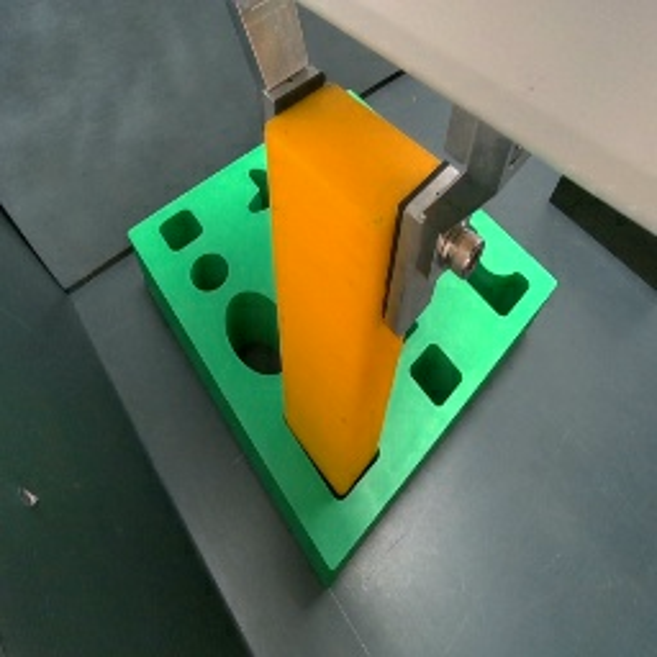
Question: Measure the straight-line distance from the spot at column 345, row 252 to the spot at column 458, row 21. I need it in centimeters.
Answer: approx. 5.7 cm

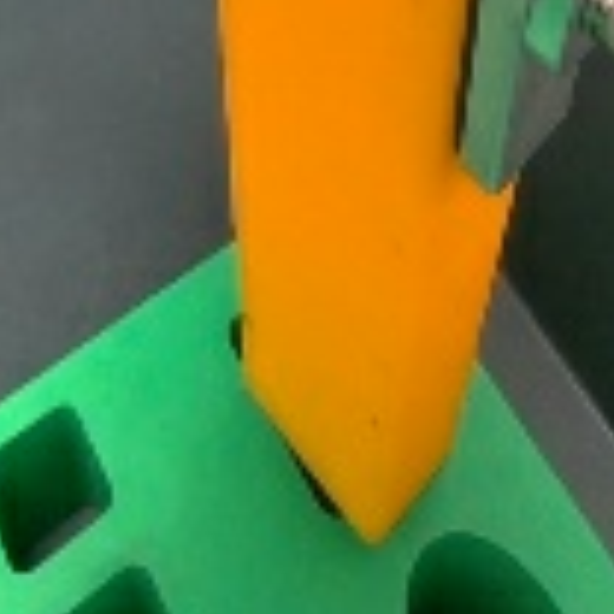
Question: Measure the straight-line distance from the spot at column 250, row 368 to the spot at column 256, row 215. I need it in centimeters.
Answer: approx. 5.0 cm

